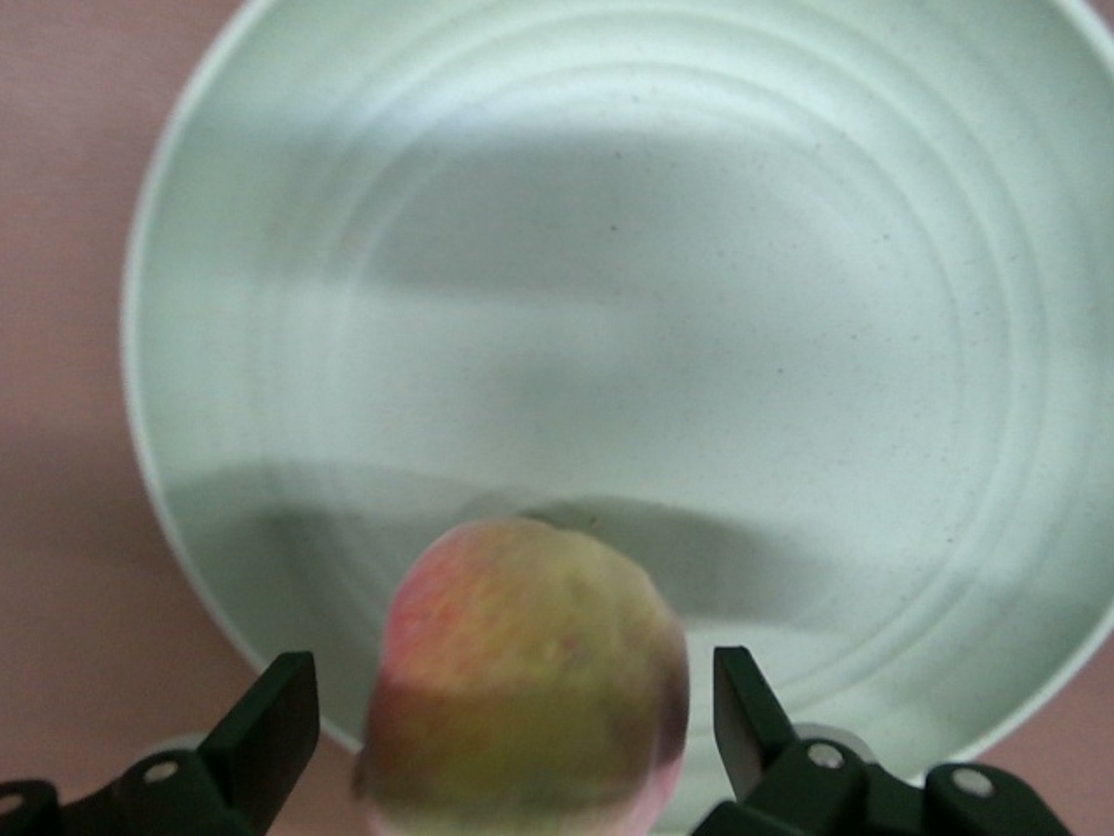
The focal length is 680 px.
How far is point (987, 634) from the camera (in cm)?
16.1
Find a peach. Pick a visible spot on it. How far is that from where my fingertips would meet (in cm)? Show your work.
Where the fingertips would meet: pixel (516, 666), depth ~ 16.4 cm
Peach: pixel (528, 713), depth ~ 12.7 cm
Ahead = object depth - fingertip depth = 12.7 - 16.4 = -3.7 cm
Right of the fingertips ~ 0.5 cm
Down from the fingertips ~ -0.5 cm
Total distance = sqrt(ahead**2 + right**2 + down**2) = sqrt((-3.7)**2 + 0.5**2 + (-0.5)**2) = 3.8 cm
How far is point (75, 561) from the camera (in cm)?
21.0
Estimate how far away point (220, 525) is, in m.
0.18
